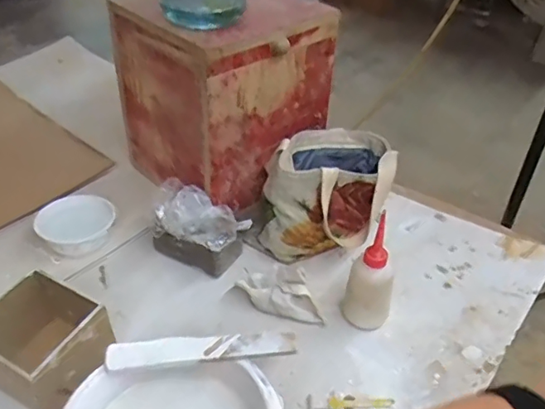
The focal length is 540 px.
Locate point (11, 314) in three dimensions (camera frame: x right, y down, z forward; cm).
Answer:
(-30.6, 12.8, 63.7)

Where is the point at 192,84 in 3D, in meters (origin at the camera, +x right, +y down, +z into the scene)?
(-0.109, -0.163, 0.742)

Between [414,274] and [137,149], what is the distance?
517mm

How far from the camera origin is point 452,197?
2028 millimetres

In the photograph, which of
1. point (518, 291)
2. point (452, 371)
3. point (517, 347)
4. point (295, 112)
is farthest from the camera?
point (517, 347)

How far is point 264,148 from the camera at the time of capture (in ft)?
2.785

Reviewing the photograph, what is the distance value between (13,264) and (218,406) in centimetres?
40.2

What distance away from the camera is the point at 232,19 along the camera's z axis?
0.725 m

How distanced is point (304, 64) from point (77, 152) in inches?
17.89

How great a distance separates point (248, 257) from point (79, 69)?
2.503ft

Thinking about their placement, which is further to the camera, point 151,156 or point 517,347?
point 517,347

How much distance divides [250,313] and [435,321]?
10.04 inches

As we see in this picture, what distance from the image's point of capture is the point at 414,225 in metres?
0.910

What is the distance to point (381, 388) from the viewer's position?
664 millimetres

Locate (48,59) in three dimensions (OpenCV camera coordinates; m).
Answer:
(-0.566, -0.367, 1.374)

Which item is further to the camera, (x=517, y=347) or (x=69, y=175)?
(x=517, y=347)

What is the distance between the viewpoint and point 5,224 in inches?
34.72

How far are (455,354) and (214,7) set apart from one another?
0.554 metres

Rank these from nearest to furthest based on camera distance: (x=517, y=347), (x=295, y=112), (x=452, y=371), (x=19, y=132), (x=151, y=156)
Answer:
(x=452, y=371), (x=295, y=112), (x=151, y=156), (x=19, y=132), (x=517, y=347)

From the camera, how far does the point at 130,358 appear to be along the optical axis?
1.880 feet

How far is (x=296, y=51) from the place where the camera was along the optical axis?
2.608 ft

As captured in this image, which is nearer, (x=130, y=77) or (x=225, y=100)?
(x=225, y=100)

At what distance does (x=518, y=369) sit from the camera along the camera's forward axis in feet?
4.839
